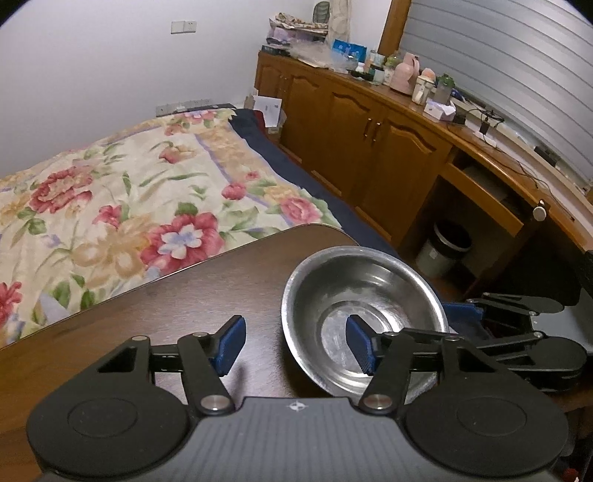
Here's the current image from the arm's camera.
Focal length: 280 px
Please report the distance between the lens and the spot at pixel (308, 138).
1.55 meters
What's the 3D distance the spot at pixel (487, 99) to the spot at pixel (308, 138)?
1.09 meters
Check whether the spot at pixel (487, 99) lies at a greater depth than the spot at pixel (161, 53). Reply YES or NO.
NO
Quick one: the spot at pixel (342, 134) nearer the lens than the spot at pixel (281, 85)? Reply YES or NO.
YES
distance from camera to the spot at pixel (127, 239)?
0.57 meters
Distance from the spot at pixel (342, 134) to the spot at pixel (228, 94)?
1.03 meters
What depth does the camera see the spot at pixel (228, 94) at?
1.73 meters
